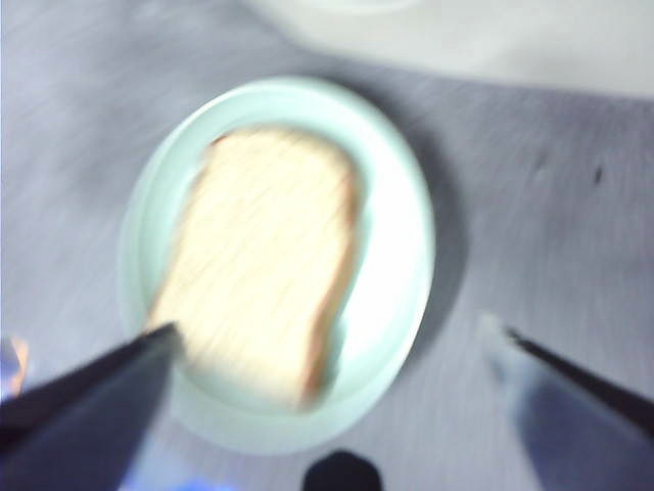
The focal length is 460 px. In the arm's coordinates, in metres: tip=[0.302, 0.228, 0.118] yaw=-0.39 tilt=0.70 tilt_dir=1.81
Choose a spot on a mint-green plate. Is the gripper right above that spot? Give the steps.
Mint-green plate: at (378, 321)
Going straight down, the gripper lands at: (433, 330)
Error right in the picture ≈ -0.029 m
Error up in the picture ≈ 0.004 m
Picture right, in the arm's axes = (cos(yaw), sin(yaw)) = (cos(-0.39), sin(-0.39)) = (0.925, -0.380)
Picture up, in the arm's axes = (-sin(yaw), cos(yaw)) = (0.380, 0.925)
Move = error right * picture right + error up * picture up = -0.029 * (0.925, -0.380) + 0.004 * (0.380, 0.925) = (-0.025, 0.015) m
Target = tip + move = (0.302, 0.228) + (-0.025, 0.015) = (0.277, 0.243) m
Distance to move = sqrt((-0.025)^2 + 0.015^2) = 0.029 m
Lined up (within 0.02 m)? 0.029 >= 0.02, so no
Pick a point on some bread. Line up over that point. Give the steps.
Bread: at (252, 288)
Going straight down, the gripper lands at: (433, 330)
Error right in the picture ≈ -0.096 m
Error up in the picture ≈ 0.022 m
Picture right, in the arm's axes = (cos(yaw), sin(yaw)) = (cos(-0.39), sin(-0.39)) = (0.925, -0.380)
Picture up, in the arm's axes = (-sin(yaw), cos(yaw)) = (0.380, 0.925)
Move = error right * picture right + error up * picture up = -0.096 * (0.925, -0.380) + 0.022 * (0.380, 0.925) = (-0.080, 0.057) m
Target = tip + move = (0.302, 0.228) + (-0.080, 0.057) = (0.222, 0.285) m
Distance to move = sqrt((-0.080)^2 + 0.057^2) = 0.098 m
Lined up already (within 0.02 m)? 0.098 >= 0.02, so no
